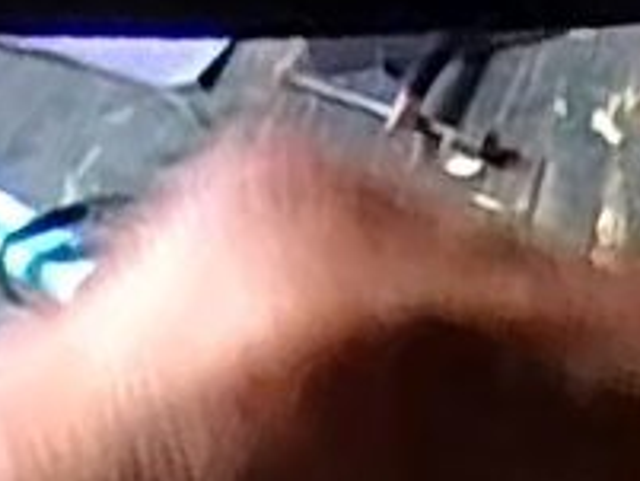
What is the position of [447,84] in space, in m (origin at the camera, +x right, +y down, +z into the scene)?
(0.042, -0.052, 0.673)

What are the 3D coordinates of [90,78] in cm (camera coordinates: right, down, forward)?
(-7.7, -5.5, 69.7)

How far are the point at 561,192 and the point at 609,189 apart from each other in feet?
0.05

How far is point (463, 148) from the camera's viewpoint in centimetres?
65.4

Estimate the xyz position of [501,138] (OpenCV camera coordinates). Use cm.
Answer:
(5.9, -3.3, 65.6)

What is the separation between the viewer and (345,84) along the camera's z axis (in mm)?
686

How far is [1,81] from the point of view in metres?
0.71

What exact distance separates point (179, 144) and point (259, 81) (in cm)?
3.8

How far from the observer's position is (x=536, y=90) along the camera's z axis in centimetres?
67.0

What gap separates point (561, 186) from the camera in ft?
2.08

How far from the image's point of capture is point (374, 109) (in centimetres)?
67.3

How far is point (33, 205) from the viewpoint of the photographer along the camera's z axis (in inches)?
25.39

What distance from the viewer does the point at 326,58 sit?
693 mm

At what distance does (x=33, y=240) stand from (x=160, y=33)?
11.0 centimetres

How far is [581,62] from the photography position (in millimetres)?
681
